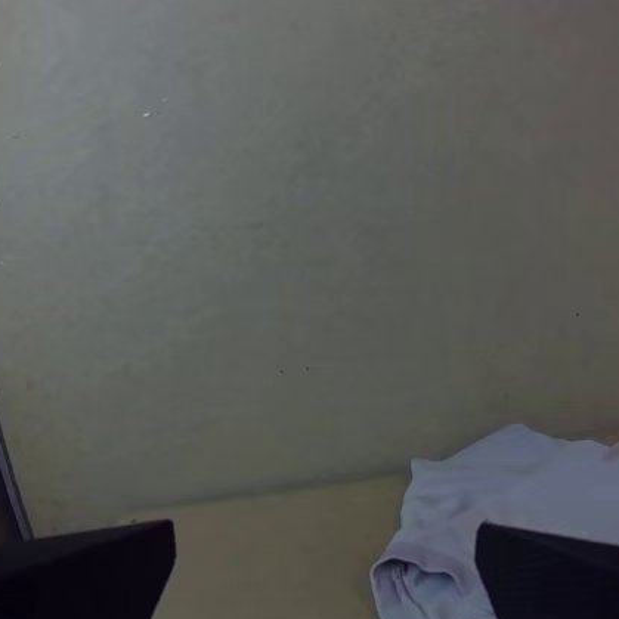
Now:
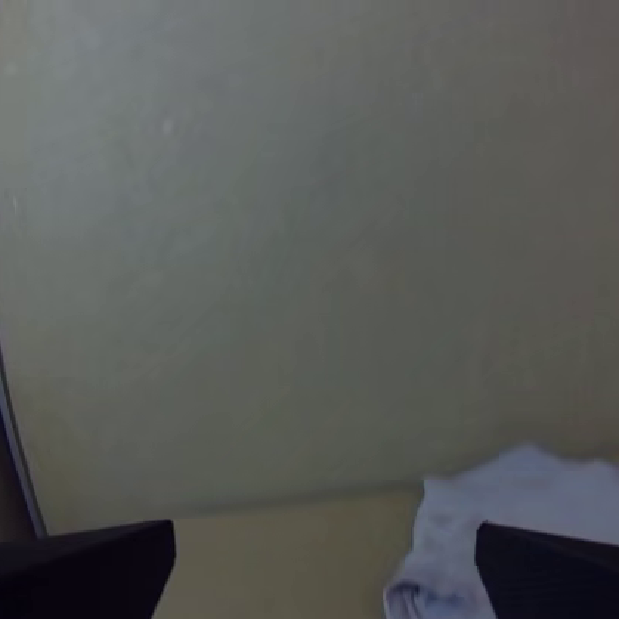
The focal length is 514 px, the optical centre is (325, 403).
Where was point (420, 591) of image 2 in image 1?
[409, 568]
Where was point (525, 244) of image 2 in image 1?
[507, 223]
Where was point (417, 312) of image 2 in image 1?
[400, 293]
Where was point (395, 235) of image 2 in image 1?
[376, 216]
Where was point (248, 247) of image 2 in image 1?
[229, 232]
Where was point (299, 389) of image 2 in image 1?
[282, 373]
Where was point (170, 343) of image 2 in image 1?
[152, 331]
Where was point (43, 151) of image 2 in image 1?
[25, 144]
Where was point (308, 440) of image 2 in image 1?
[292, 426]
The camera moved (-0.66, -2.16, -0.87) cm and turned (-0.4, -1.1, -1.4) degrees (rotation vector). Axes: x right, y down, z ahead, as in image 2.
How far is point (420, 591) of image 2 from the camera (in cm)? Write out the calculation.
Match in image 1: (409, 568)
Lens distortion: too large to triangulate
Depth: about 35.1 cm
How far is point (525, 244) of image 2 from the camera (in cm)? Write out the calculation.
Match in image 1: (507, 223)
Lens distortion: too large to triangulate
Depth: about 53.6 cm
